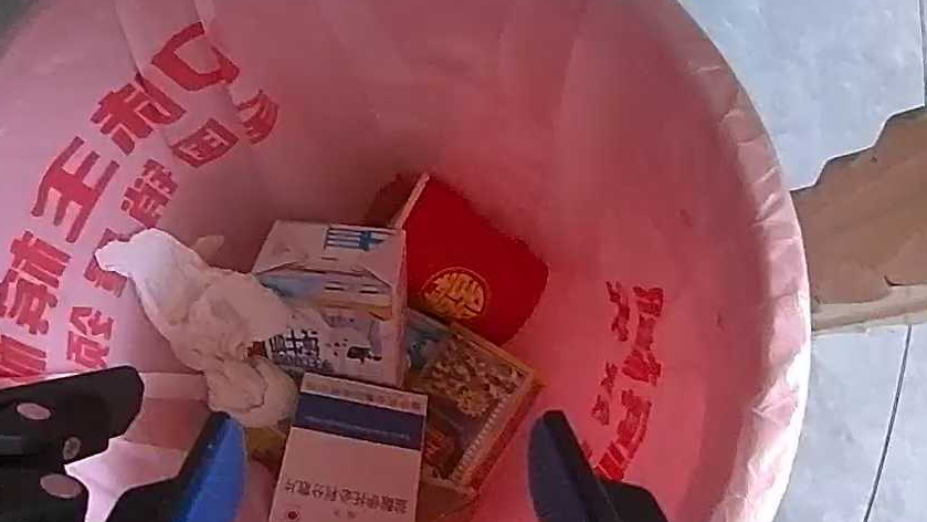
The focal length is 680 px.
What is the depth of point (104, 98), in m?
0.224
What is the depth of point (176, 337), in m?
0.298
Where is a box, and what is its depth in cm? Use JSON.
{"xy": [351, 460], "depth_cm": 29.0}
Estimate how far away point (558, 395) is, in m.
0.303
